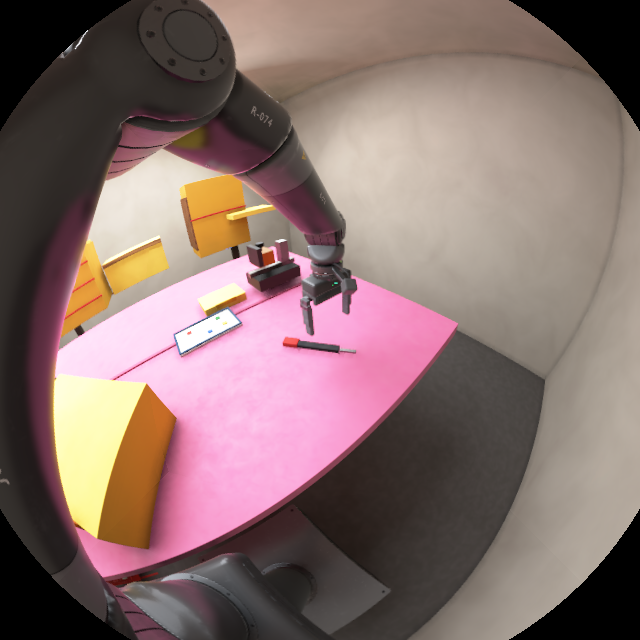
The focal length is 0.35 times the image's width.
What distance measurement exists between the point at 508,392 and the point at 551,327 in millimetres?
599

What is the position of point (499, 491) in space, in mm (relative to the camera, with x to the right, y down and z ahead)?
(962, 919, 663)

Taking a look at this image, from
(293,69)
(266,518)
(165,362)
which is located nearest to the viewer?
(165,362)

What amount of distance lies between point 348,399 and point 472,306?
1.627 meters

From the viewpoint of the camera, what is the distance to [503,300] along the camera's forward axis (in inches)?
51.36

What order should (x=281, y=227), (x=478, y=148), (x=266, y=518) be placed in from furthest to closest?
(x=281, y=227) > (x=478, y=148) > (x=266, y=518)

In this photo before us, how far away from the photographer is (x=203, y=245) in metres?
1.382

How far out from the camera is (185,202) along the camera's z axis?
45.84 inches

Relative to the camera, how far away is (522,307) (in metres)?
1.187

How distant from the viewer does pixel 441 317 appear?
705 mm

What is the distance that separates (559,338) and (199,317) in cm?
227.0

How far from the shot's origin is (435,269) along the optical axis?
66.81 inches

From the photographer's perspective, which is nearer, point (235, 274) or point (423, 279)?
point (235, 274)

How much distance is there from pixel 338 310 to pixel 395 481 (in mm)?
901

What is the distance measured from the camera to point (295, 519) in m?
0.560

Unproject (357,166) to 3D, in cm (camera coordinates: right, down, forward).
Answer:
(35.6, -145.8, 176.1)

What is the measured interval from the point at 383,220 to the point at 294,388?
185.2cm

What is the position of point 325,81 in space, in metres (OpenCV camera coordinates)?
(0.057, -2.459, 1.362)

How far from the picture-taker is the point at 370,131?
4.759ft

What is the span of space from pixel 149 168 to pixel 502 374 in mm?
3790

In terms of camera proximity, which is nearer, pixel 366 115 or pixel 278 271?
pixel 278 271

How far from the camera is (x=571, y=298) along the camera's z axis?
82.2 centimetres
